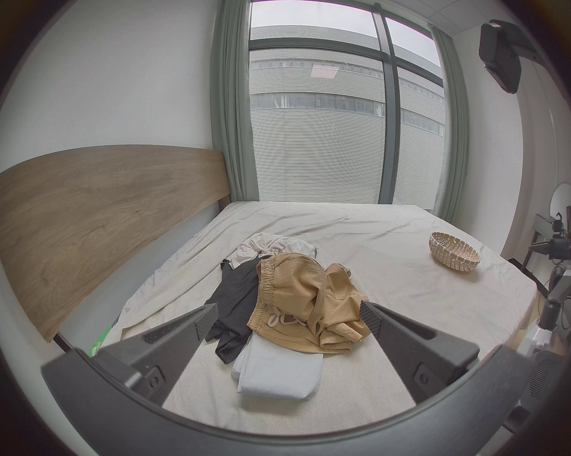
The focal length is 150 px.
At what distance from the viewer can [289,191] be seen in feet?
4.90

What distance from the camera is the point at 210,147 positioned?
1.14 metres

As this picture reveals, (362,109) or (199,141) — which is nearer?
(199,141)

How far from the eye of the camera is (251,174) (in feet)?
4.36

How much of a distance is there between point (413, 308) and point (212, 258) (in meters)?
0.73

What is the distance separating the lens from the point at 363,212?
1.13 meters

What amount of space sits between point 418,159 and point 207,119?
2.08 metres

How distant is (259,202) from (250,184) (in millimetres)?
197

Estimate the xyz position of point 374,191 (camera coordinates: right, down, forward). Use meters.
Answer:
(0.968, -0.398, 1.498)

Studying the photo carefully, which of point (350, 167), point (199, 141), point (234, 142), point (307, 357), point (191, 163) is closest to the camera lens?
point (307, 357)

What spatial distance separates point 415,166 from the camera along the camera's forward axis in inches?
49.62

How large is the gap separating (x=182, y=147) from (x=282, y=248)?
30.60 inches

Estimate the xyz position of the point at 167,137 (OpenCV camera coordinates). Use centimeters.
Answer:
(-62.1, -47.8, 61.7)

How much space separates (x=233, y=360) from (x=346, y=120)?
1.77 m

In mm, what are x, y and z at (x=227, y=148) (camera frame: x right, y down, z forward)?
(-497, -692, 1207)

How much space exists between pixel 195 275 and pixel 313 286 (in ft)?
1.37

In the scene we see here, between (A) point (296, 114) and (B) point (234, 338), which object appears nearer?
(B) point (234, 338)

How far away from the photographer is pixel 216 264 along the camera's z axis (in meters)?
0.55

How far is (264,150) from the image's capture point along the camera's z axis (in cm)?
135.6

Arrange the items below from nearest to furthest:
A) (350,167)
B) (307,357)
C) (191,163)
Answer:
(307,357), (191,163), (350,167)

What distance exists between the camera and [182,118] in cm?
71.7

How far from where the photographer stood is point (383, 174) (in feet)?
4.64
